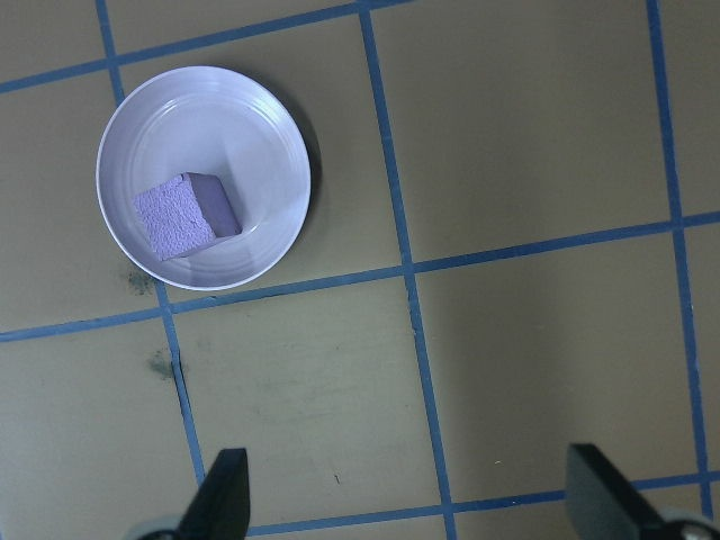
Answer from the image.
> How much distance separates the camera from the purple cube? A rough figure will do. Reply in plain English.
I'd say 42 centimeters.
> Can you estimate how wide the purple cube actually is? A rough figure will do. Reply in plain English.
That'd be about 8 centimeters.
